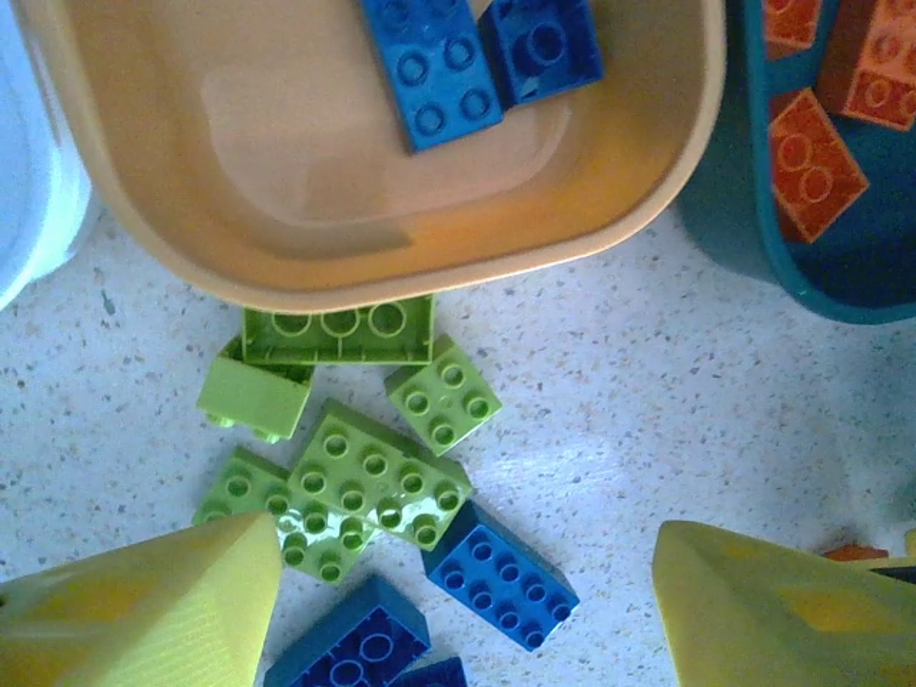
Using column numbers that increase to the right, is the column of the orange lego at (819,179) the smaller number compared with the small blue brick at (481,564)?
no
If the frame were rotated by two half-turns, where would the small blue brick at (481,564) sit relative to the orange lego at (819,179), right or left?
left
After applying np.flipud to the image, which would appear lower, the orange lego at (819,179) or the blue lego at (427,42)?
the blue lego
